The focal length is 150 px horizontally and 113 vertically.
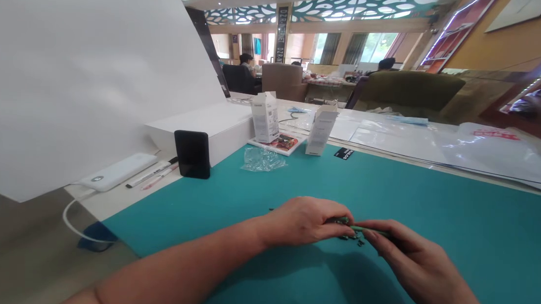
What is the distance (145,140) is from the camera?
51.9 cm

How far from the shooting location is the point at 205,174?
1.391ft

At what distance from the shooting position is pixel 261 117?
499 millimetres

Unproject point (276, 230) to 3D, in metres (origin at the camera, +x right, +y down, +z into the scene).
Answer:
(0.008, 0.128, 0.201)

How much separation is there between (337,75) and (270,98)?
3.932 metres

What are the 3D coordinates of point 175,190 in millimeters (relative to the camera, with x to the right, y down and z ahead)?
(-233, 125, 395)

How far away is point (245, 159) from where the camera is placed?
48.8 centimetres

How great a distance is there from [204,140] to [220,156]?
195 millimetres

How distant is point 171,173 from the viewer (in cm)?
44.3

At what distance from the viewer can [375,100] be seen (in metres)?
1.538

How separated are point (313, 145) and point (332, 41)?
290.53 inches

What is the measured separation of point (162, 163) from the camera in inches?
18.92

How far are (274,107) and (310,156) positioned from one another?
255mm

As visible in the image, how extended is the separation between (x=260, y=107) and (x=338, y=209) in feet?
1.357

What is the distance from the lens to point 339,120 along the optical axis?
0.893 metres

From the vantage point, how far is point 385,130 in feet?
2.582

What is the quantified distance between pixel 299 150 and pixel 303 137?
0.402 feet

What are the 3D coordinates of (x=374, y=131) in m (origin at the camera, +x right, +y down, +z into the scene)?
(0.531, -0.142, 0.765)
